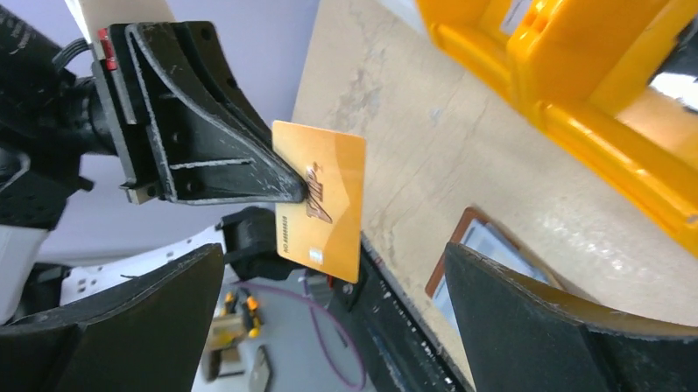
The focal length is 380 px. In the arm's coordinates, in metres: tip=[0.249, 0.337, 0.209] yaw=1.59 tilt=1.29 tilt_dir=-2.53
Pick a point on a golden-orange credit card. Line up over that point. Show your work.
Golden-orange credit card: at (317, 223)
Where the gripper would land: (606, 243)
Gap right in the image ≈ -0.053 m
Gap up in the image ≈ 0.013 m
Image right, in the arm's axes = (cos(yaw), sin(yaw)) = (cos(1.59), sin(1.59)) = (-0.019, 1.000)
Image up, in the arm's axes = (-sin(yaw), cos(yaw)) = (-1.000, -0.019)
Move = gap right · image right + gap up · image up = -0.053 · (-0.019, 1.000) + 0.013 · (-1.000, -0.019) = (-0.012, -0.053) m
Goal = tip + move = (0.249, 0.337) + (-0.012, -0.053) = (0.237, 0.284) m
Length of the move = √((-0.012)² + (-0.053)²) = 0.054 m
Lined up before the move (within 0.02 m)? 0.054 ≥ 0.02, so no
